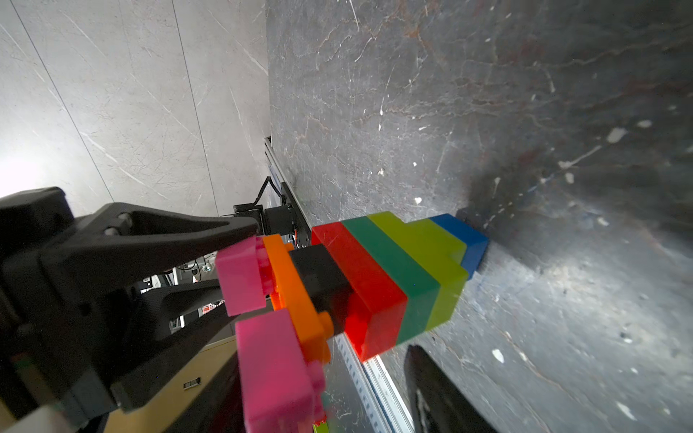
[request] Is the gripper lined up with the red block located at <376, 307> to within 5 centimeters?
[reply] yes
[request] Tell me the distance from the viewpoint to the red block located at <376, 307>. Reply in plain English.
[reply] From the lens, the red block located at <376, 307> is about 10.4 centimeters away.
